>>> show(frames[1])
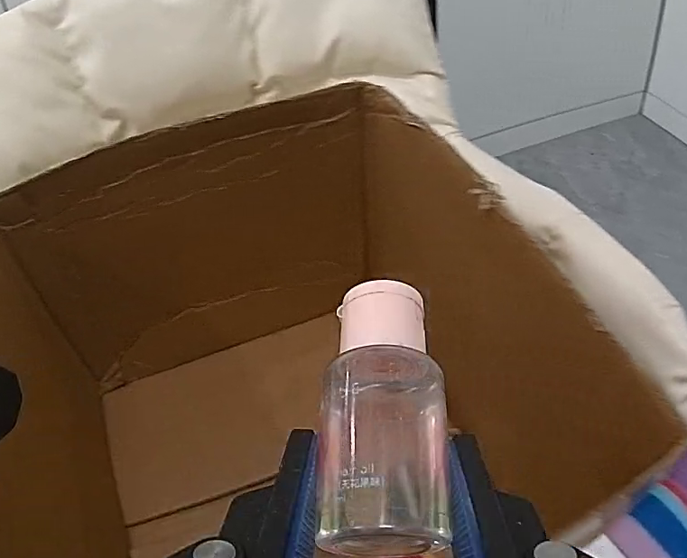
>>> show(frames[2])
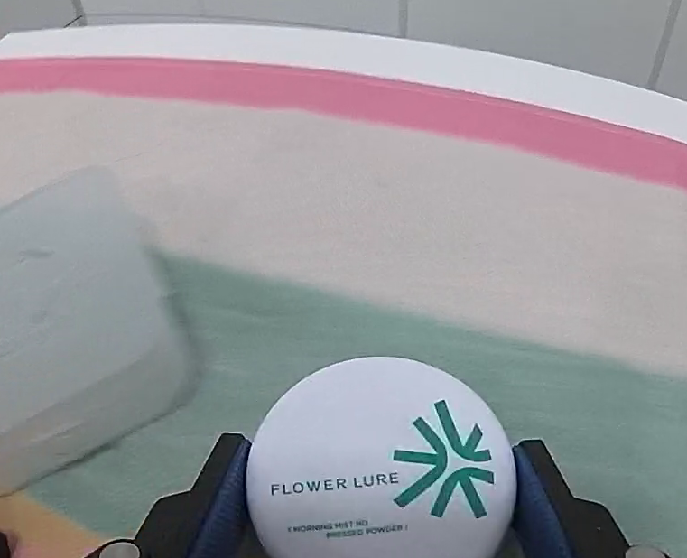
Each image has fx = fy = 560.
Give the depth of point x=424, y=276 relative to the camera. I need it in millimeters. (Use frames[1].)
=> around 371 mm
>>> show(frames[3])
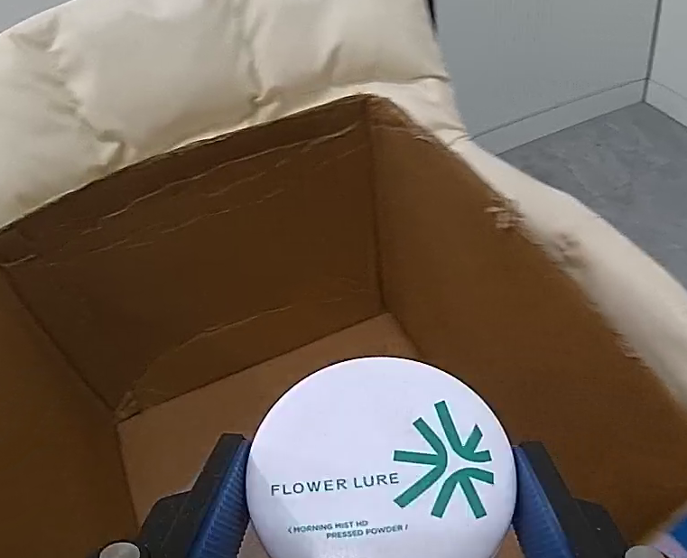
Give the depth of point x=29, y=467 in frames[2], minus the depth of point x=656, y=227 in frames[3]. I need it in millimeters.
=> -972 mm
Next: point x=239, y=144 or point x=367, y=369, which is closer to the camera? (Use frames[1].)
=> point x=367, y=369
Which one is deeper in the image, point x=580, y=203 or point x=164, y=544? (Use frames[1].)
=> point x=580, y=203
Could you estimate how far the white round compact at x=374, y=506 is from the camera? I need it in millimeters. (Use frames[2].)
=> around 99 mm
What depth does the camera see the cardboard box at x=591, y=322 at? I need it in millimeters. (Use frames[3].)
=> around 212 mm
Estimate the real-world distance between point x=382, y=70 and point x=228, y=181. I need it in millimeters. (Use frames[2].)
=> around 90 mm
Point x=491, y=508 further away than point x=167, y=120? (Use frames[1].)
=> no
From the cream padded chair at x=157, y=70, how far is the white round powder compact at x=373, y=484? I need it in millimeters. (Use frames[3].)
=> around 448 mm
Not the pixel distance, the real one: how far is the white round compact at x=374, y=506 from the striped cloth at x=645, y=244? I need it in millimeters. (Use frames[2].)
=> around 125 mm
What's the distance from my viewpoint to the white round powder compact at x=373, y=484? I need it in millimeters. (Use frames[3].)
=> around 103 mm
